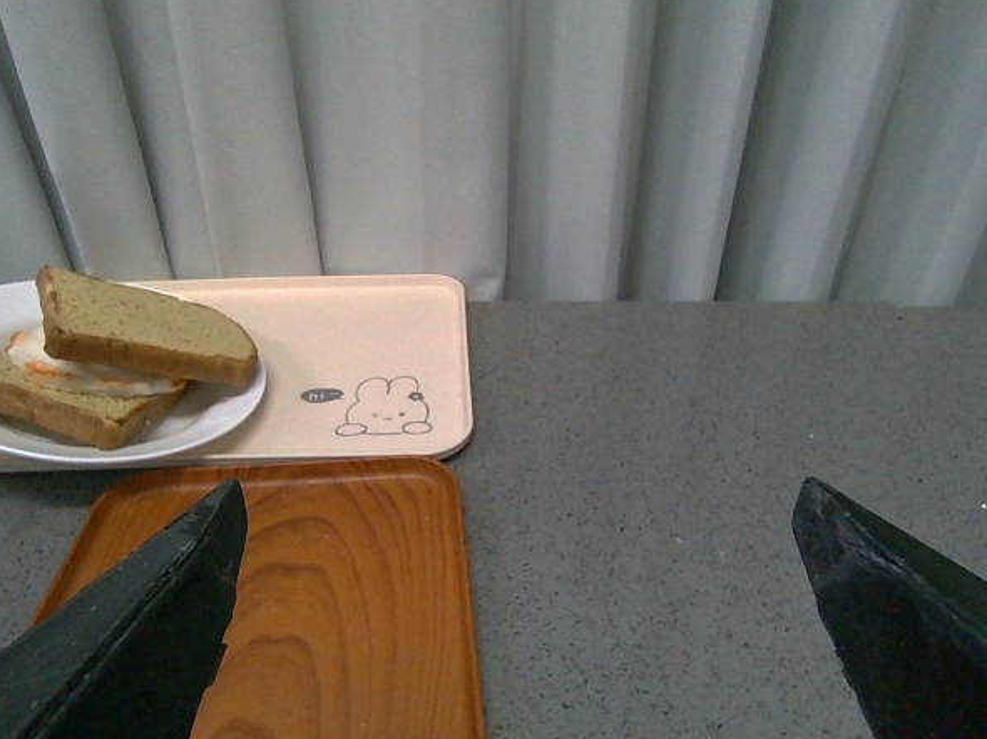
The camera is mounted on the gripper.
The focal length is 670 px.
Prompt: Does reaching the slice at x=101, y=321 mean moving the hand left or right?
Response: Left.

Prompt: how far is the slice at x=101, y=321 in front of gripper along the direction its pointing
I need it in cm.
Response: 32.0 centimeters.

